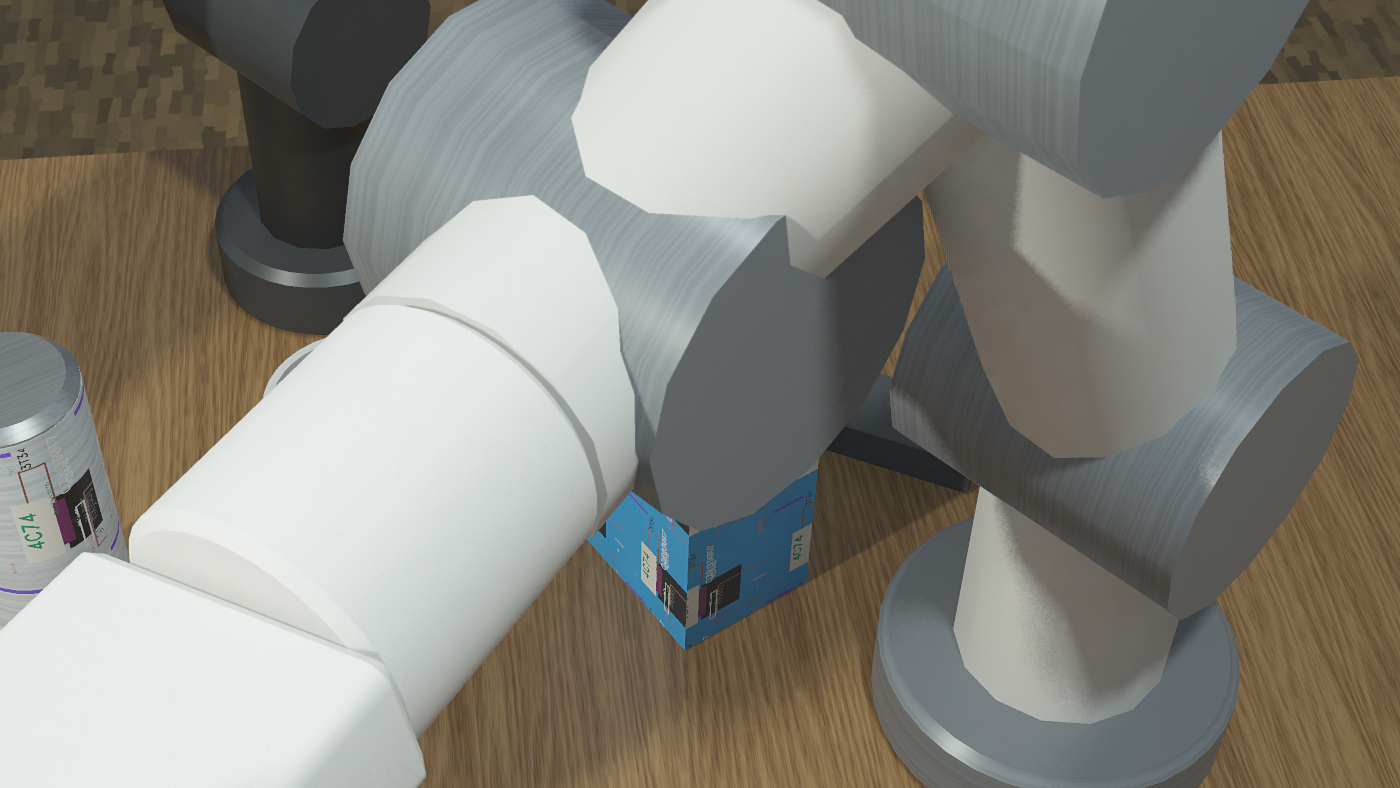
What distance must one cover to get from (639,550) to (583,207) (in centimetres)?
31.7

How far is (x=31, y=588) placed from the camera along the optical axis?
706 mm

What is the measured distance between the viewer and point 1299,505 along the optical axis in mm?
830

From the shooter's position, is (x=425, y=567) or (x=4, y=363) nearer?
(x=425, y=567)

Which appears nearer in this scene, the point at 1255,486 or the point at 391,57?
the point at 1255,486

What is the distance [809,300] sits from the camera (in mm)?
481

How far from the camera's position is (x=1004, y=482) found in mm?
634

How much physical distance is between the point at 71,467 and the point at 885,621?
0.934 feet

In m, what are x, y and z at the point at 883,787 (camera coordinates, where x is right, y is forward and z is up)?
(0.065, 0.731, -0.139)

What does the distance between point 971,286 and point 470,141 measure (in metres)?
0.14

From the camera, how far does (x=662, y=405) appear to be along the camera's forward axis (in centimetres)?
45.4

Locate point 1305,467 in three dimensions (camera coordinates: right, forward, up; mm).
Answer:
(190, 651, -23)

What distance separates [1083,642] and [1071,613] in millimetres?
16

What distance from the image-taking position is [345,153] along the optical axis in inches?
32.97

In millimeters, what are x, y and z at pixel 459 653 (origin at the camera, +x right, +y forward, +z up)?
(-49, 426, -53)

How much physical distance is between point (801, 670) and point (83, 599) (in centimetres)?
38.3

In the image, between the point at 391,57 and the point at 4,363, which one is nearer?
the point at 4,363

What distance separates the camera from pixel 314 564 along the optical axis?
0.40 m

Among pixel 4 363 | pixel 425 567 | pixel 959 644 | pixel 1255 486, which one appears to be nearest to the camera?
pixel 425 567

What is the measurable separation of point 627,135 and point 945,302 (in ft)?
0.64

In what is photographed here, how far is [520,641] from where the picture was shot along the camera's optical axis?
77.1 centimetres

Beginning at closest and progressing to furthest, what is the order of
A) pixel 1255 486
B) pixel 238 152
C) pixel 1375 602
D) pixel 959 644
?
pixel 1255 486 → pixel 959 644 → pixel 1375 602 → pixel 238 152

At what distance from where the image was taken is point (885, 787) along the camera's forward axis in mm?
731
